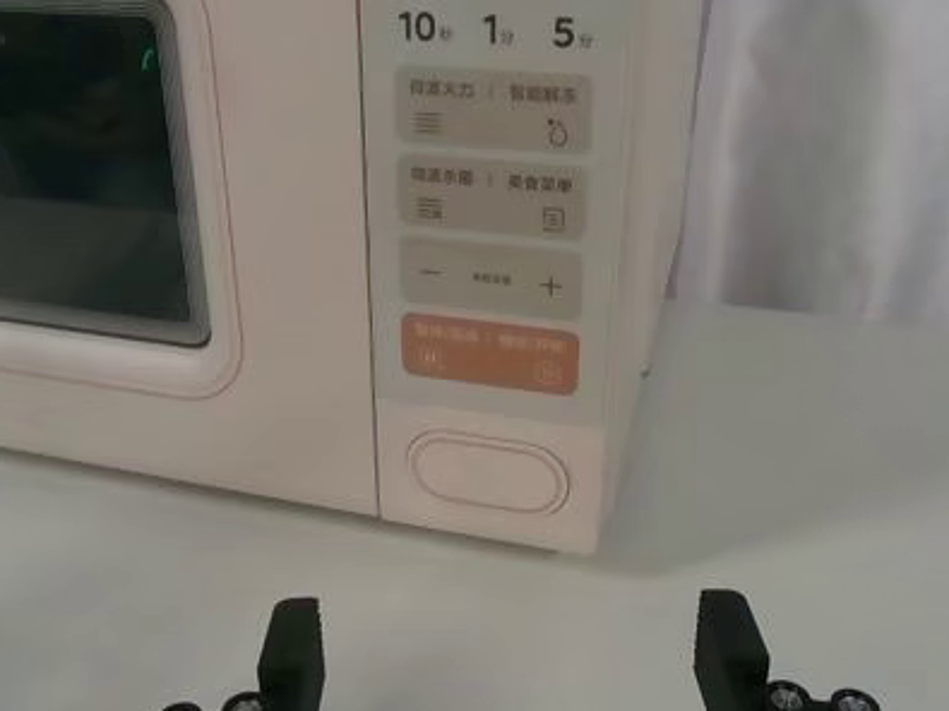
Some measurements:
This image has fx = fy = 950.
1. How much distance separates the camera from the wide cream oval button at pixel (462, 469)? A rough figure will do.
approx. 13 inches
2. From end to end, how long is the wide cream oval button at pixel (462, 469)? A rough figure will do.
approx. 2 inches
